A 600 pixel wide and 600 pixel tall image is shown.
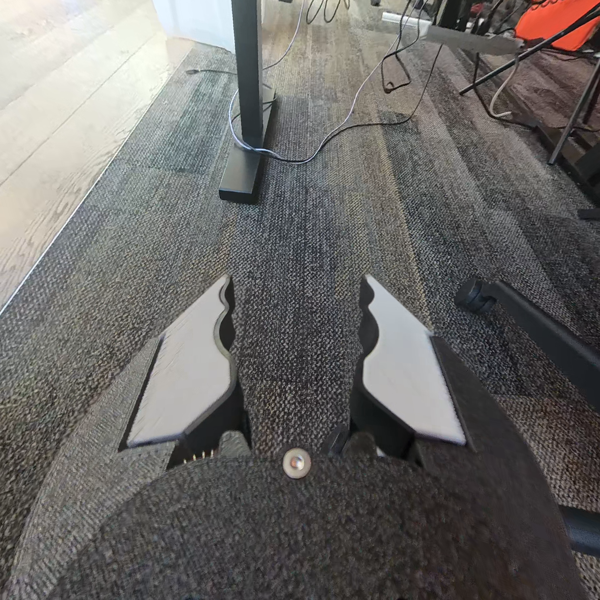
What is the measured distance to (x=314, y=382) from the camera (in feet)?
1.32

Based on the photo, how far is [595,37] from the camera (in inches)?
68.77

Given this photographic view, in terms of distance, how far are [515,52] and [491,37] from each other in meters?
0.09

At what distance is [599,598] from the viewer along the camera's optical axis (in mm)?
306

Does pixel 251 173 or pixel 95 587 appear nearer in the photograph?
pixel 95 587

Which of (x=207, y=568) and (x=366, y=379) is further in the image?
(x=366, y=379)

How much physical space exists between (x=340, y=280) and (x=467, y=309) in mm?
250

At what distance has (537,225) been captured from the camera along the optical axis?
674 millimetres

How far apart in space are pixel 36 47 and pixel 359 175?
119.9 cm

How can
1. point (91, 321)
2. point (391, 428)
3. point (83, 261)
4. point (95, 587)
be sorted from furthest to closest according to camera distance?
1. point (83, 261)
2. point (91, 321)
3. point (391, 428)
4. point (95, 587)

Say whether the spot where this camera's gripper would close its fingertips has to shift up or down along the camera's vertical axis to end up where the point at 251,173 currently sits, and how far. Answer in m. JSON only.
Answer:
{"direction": "up", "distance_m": 0.288}

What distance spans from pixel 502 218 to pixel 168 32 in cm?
141.6

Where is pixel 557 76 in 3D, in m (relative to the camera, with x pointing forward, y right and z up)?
(1.386, 1.417, 1.229)

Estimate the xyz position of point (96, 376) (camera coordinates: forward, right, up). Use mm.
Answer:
(370, -299, -112)

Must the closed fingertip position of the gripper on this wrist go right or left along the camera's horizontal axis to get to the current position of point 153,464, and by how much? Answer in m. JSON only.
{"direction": "left", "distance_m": 0.032}

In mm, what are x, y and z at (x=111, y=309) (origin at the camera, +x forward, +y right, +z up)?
(425, -319, -16)

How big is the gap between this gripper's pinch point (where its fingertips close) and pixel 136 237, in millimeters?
496

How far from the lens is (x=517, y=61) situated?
92.9 centimetres

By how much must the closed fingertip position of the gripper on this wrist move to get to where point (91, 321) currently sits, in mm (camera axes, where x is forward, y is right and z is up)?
(258, -340, -49)

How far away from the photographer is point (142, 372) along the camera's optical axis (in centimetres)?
7.6

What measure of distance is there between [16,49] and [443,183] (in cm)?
145.1

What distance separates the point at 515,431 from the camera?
0.202 ft

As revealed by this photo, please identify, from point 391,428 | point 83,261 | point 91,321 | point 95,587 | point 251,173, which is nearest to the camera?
point 95,587

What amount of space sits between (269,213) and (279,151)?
0.26 meters

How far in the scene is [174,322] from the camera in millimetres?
95

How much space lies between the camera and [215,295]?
11.2cm

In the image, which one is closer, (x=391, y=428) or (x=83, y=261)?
(x=391, y=428)
